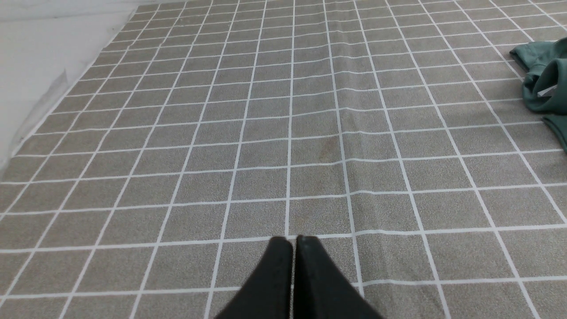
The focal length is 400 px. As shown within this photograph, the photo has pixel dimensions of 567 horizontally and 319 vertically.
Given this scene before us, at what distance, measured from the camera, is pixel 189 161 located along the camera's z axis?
0.369 meters

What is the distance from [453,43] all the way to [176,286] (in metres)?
0.427

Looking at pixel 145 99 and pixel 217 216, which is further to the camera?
pixel 145 99

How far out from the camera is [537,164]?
32.1 centimetres

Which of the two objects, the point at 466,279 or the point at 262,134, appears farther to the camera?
the point at 262,134

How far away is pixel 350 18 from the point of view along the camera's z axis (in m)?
0.588

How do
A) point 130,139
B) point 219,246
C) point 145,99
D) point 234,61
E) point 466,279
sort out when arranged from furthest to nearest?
point 234,61, point 145,99, point 130,139, point 219,246, point 466,279

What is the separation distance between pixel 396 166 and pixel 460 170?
50mm

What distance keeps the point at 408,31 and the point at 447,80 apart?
136mm

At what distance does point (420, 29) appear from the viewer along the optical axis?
21.07 inches

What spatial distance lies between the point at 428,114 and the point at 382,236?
0.161 metres

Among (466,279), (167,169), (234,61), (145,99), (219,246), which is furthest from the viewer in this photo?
(234,61)

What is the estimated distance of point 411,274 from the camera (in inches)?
10.09

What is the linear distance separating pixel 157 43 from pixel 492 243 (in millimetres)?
514

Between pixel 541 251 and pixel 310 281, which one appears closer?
pixel 310 281

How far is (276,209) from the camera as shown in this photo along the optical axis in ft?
1.024

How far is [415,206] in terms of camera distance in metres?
0.300

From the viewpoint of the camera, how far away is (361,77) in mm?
456

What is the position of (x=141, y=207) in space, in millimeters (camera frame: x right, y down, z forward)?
(-119, 35, 330)

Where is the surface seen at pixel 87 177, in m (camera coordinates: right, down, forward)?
(-0.181, 0.011, 0.367)

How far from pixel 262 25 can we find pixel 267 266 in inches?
21.99

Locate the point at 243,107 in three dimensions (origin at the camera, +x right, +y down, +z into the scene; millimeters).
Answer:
(-45, -61, 431)

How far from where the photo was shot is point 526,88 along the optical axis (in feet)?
1.248
